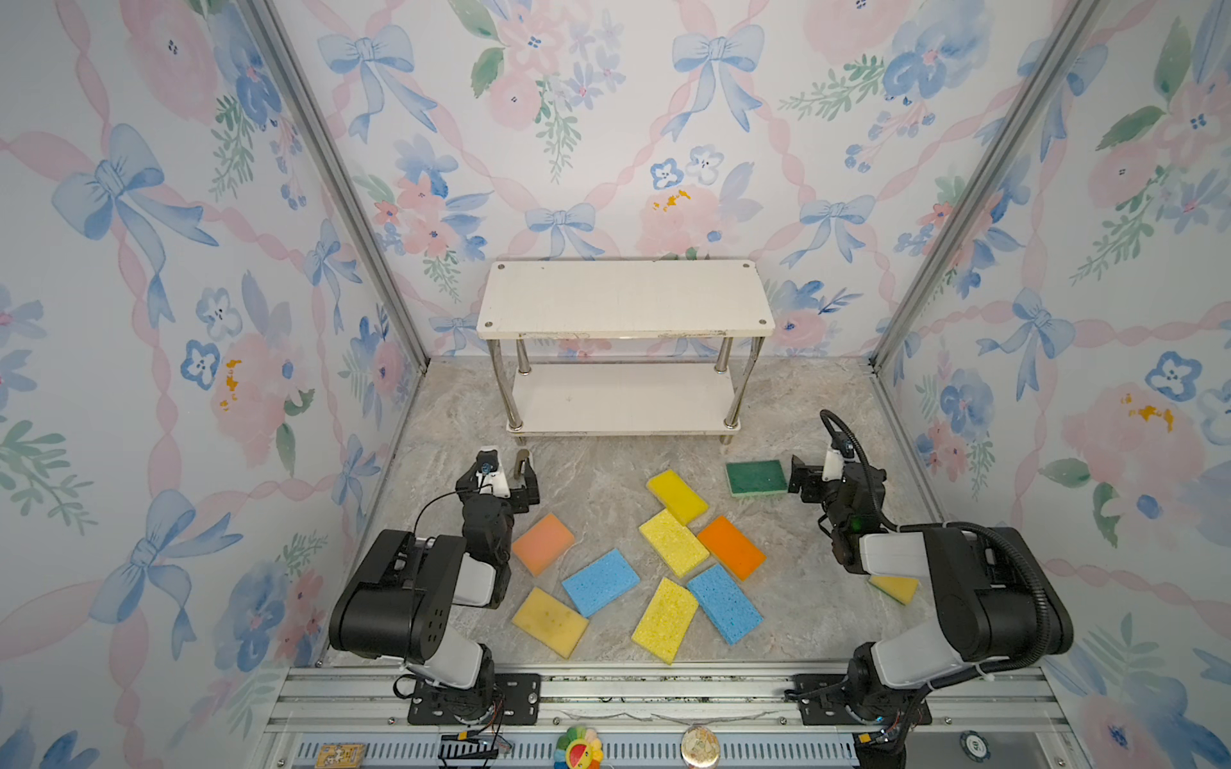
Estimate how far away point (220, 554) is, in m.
0.632
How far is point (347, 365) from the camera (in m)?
0.954
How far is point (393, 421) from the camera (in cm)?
116.1
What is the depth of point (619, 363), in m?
1.229
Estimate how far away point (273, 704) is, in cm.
75.3
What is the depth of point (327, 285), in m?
0.885
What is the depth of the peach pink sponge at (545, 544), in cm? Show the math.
Physical size ≈ 9.9 cm
Edges: (525, 563), (565, 526)
Size in pixels = √((565 - 525)² + (563 - 526)²) = 54 px
Focal length ≈ 480 px
Distance from the camera = focal length × physical size / size in pixels = 480 × 9.9 / 54 = 88.0 cm
